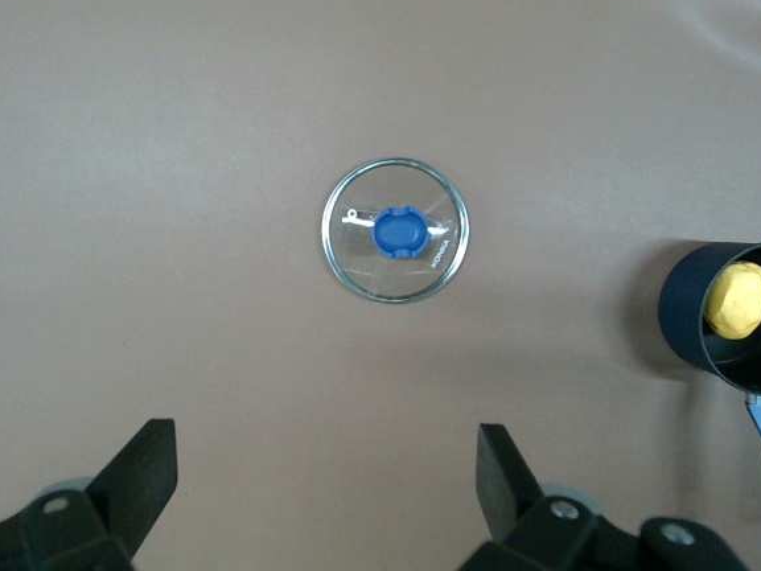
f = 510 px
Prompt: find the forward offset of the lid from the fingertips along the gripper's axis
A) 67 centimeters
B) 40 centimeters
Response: B

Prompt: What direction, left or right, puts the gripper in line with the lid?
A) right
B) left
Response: A

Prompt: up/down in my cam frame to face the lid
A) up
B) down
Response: A

